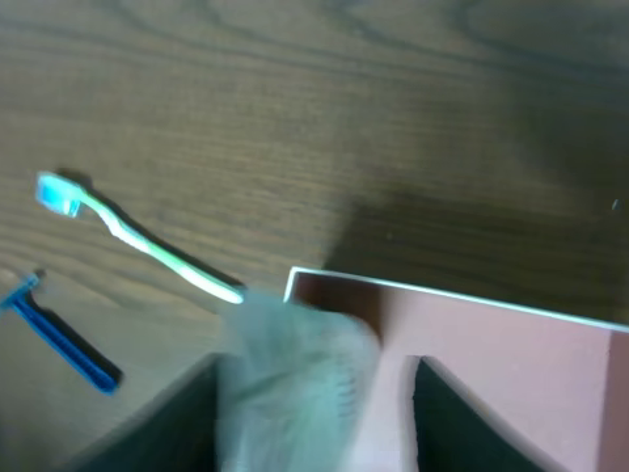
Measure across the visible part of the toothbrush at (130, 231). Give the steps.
True span ≈ 17.9 cm
Edges: (38, 183), (243, 290)
Span in the image = √((243 - 38)² + (290 - 183)²) = 231 px
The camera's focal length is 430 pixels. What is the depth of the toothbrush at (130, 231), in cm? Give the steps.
Depth = focal length × true span / span in the image = 430 × 17.9 / 231 = 33.3 cm
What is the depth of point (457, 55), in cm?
30.2
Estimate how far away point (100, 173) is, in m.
0.331
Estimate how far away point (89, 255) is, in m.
0.323
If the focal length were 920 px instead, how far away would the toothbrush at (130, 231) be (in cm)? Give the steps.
Depth = focal length × true span / span in the image = 920 × 17.9 / 231 = 71.3 cm
